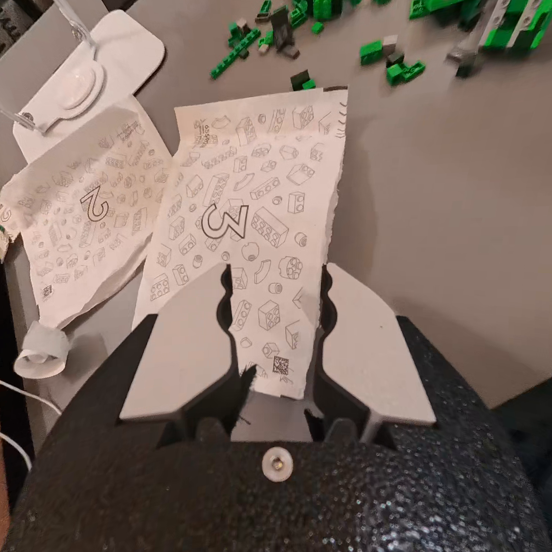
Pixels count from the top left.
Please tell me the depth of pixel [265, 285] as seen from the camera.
About 17.9 cm
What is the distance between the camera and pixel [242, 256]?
About 18.7 cm
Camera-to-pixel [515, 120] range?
About 17.4 cm
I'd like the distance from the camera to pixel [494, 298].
About 15.3 cm
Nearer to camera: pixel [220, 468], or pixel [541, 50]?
Pixel [220, 468]
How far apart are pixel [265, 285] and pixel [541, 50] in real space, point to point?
About 24.4 cm
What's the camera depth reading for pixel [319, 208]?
About 16.8 cm
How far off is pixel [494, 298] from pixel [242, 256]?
About 15.9 cm
